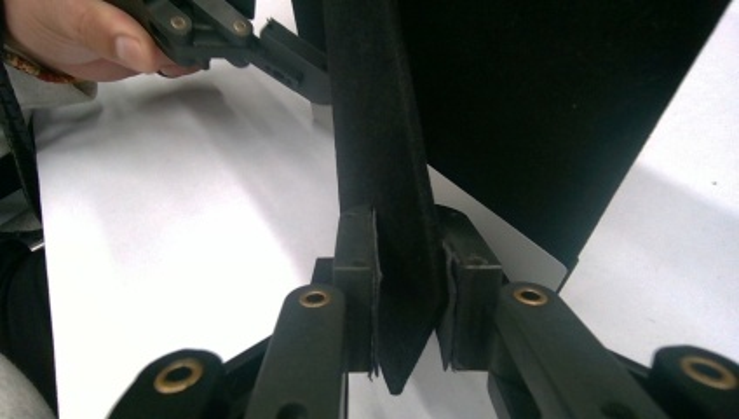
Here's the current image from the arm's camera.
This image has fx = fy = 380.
Q1. Which is farther from the spot the photo was taken from, the point at (293, 60) or the point at (159, 187)?
A1. point at (159, 187)

Q2. Say the depth of the point at (67, 364). Report lengths in millimeters. Number only.
A2. 149

Q3. distance from the point at (159, 187) to the point at (204, 23) (millimeters)? Number only.
A3. 96

Q4. distance camera the point at (131, 212)
Report lengths in millimeters. Number only.
A4. 196

